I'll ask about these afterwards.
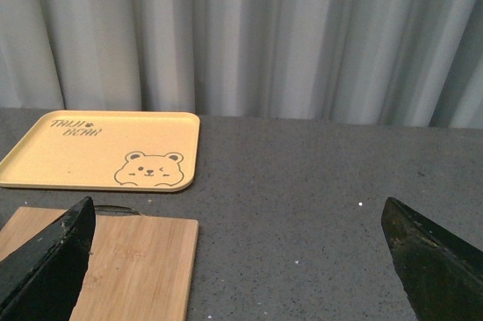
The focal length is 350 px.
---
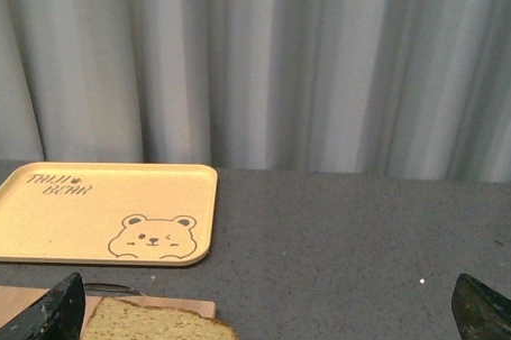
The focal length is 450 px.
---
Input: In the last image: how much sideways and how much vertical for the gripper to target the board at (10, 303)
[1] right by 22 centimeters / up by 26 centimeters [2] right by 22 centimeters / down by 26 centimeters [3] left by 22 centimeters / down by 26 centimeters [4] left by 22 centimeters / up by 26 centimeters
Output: [3]
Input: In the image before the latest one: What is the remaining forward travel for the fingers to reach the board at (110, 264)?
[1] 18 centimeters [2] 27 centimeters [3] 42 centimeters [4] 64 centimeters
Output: [1]
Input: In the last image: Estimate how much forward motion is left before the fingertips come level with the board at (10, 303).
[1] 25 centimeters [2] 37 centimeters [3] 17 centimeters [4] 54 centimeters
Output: [1]
